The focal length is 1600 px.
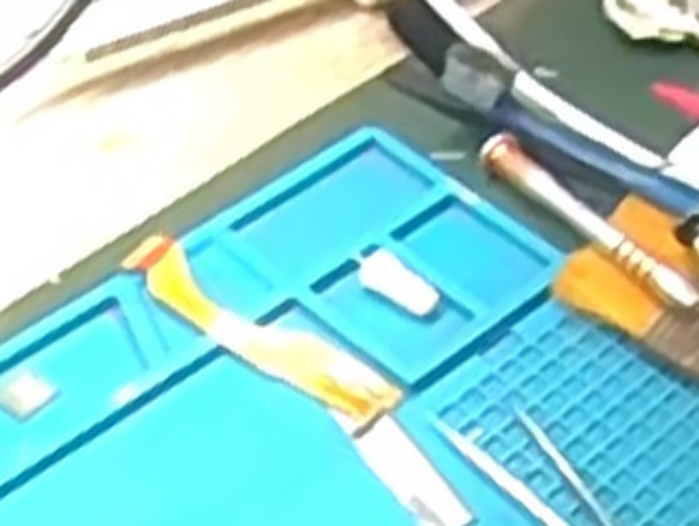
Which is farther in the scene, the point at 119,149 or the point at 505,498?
the point at 119,149

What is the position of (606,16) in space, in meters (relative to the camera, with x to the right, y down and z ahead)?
(0.088, -0.085, 0.550)

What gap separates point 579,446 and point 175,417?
0.355 ft

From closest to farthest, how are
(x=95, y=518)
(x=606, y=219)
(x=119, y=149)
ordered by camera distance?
(x=95, y=518) → (x=606, y=219) → (x=119, y=149)

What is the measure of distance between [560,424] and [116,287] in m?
0.131

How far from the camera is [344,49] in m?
0.552

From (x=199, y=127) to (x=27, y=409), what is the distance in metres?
0.133

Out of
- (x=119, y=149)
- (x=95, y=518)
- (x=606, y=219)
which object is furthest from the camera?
(x=119, y=149)

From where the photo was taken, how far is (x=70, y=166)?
0.519 m

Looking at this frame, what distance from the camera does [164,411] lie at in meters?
0.431

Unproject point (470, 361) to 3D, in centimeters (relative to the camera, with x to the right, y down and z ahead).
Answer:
(3.4, 2.7, 44.4)

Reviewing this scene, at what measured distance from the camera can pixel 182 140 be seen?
1.737ft

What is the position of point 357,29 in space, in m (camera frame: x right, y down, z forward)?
(0.003, -0.080, 0.556)

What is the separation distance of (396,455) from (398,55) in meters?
0.171

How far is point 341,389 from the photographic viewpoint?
436 mm

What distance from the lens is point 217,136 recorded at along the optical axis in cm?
53.0

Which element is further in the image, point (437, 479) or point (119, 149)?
point (119, 149)

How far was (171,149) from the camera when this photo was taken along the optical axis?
1.732 feet

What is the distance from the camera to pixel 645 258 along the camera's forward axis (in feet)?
1.482

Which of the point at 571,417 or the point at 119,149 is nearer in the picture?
the point at 571,417

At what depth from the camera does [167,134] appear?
0.532m

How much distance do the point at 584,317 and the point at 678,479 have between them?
2.38 inches

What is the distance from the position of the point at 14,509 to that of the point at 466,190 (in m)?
0.166
